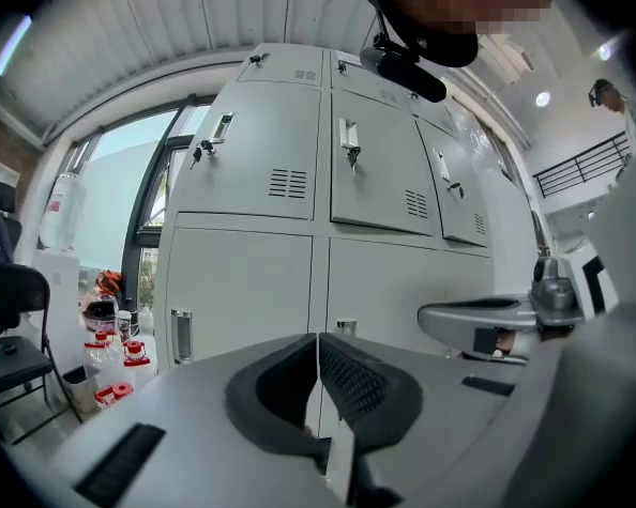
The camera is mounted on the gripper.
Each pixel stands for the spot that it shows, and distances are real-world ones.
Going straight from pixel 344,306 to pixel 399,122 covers 533 mm.
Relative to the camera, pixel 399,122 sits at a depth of 374 mm.
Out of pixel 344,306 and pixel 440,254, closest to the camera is pixel 344,306.
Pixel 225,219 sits 254 mm from the camera.
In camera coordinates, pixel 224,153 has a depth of 269 mm.
